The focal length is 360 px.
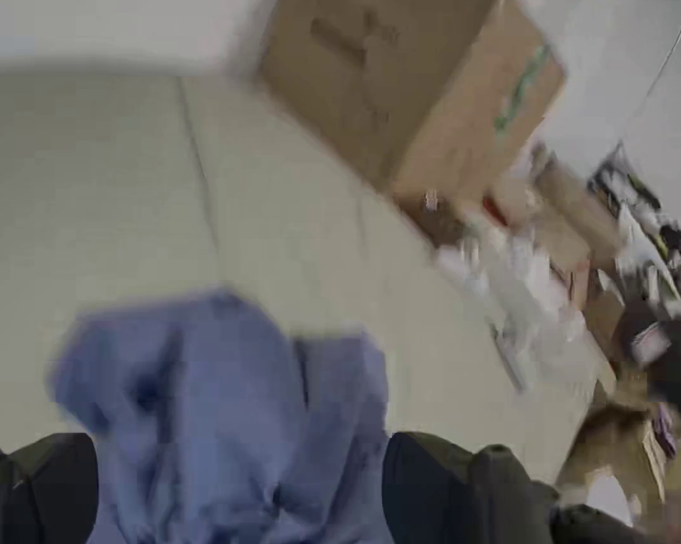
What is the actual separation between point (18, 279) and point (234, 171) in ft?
1.287

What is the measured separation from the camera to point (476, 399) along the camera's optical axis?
1.656ft

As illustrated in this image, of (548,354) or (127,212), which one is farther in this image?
(548,354)

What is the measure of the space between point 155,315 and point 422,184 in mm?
652

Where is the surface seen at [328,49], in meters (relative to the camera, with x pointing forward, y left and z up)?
(0.775, -0.001, 0.533)

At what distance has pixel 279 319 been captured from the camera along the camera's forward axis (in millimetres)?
417

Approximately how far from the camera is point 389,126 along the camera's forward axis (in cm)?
71.1

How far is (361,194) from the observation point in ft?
2.467

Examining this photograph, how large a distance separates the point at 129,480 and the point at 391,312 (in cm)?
40.5

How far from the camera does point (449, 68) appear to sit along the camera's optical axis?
1.941 ft

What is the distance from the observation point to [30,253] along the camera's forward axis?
0.961 feet

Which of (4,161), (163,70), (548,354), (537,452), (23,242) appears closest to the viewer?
(23,242)

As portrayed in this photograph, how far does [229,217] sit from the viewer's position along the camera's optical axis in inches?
19.44

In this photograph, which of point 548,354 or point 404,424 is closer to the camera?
point 404,424

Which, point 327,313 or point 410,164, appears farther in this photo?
point 410,164

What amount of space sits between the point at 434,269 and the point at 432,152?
0.245 m

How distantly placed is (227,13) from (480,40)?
0.657m

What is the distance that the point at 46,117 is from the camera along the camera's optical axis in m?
0.454

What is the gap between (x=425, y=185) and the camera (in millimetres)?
810

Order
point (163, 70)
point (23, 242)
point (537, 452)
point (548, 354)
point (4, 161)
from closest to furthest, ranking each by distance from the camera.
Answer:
point (23, 242) < point (4, 161) < point (537, 452) < point (548, 354) < point (163, 70)

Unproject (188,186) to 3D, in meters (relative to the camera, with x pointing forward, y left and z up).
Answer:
(0.500, 0.224, 0.133)

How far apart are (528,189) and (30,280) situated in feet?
5.144

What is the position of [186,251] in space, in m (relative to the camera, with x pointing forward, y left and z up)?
(0.414, 0.187, 0.027)
